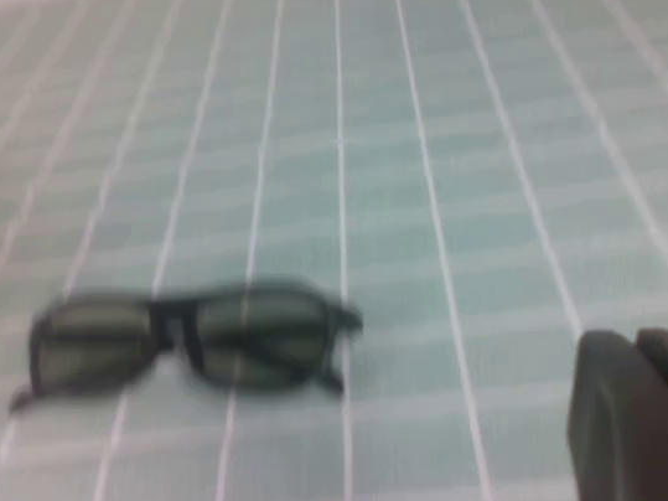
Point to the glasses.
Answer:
[196,337]

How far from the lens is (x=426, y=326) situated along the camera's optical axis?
33.4 centimetres

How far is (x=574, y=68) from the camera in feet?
1.586

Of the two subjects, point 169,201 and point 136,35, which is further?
point 136,35

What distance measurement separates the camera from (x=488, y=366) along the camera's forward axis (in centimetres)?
31.1

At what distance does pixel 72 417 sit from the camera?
0.331m

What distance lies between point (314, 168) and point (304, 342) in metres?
0.153

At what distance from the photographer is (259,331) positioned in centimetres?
33.3

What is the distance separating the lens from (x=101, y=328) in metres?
0.370

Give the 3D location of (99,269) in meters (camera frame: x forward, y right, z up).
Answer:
(0.409, -0.126, -0.010)

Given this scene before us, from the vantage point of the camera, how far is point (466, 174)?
418 mm

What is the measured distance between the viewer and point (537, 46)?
20.24 inches

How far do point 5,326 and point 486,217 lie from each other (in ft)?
0.822

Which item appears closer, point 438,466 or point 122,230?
point 438,466

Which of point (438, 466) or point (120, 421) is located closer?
point (438, 466)

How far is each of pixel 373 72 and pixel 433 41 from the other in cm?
5.6

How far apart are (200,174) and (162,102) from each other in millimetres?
112

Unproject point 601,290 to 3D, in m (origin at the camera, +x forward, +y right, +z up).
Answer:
(0.332, 0.118, -0.018)
